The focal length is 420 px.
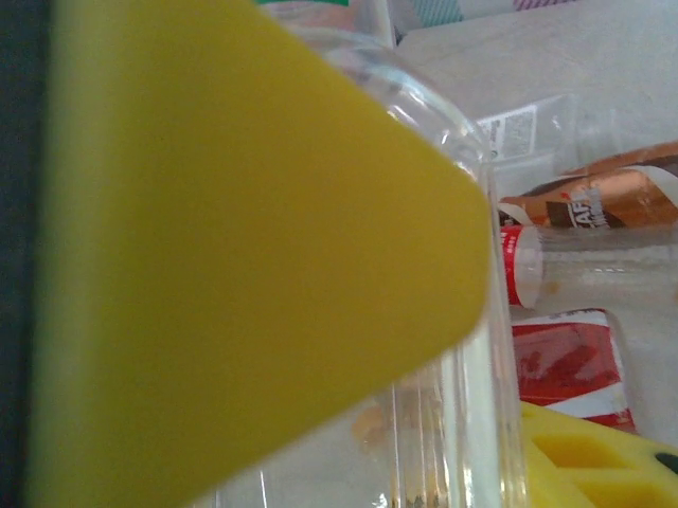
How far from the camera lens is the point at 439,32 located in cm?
65.0

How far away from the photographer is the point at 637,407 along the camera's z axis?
25.0cm

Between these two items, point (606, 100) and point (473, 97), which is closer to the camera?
point (606, 100)

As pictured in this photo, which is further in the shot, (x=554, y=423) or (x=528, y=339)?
(x=528, y=339)

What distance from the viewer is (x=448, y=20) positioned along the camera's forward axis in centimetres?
64.6

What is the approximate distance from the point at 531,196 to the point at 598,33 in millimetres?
255

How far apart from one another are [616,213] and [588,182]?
0.092 ft

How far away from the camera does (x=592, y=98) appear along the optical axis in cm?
39.8

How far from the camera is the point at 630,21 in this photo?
422 millimetres

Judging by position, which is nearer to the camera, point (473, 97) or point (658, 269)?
point (658, 269)

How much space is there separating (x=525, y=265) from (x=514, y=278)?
12 millimetres

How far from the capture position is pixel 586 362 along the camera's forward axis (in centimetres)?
22.1

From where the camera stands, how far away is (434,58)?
0.614 meters

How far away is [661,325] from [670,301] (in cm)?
1.8

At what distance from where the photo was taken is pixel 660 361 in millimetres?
256

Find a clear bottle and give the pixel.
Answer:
[456,434]

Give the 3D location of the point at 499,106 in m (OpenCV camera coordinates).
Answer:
(0.189, -0.170, 0.472)

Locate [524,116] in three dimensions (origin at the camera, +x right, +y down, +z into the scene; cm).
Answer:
(16.9, -12.2, 36.5)
